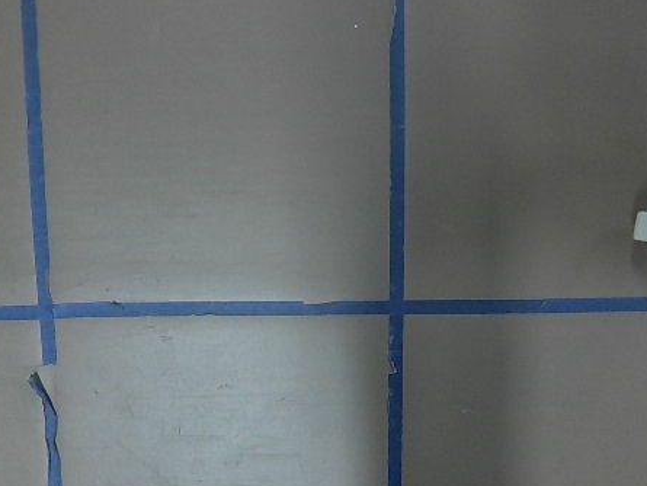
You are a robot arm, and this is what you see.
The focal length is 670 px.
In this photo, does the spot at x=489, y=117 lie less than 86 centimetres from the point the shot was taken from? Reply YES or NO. YES.
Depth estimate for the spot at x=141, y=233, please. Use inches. 18.1
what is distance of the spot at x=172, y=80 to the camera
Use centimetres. 45.4
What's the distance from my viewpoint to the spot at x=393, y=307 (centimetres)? 46.1
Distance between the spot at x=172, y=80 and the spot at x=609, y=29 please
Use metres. 0.290
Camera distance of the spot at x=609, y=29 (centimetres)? 44.7
